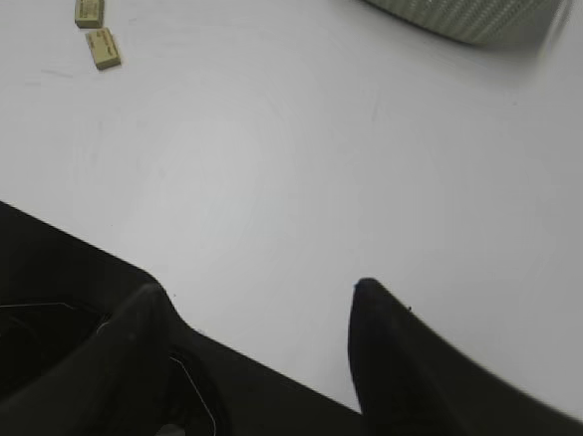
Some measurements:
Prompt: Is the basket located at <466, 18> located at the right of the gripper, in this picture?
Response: Yes

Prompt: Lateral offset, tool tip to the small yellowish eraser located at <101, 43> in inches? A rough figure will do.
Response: Left by 5 in

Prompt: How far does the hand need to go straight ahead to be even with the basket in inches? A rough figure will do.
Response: Approx. 13 in

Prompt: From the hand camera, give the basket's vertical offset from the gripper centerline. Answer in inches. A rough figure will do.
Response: Up by 2 in

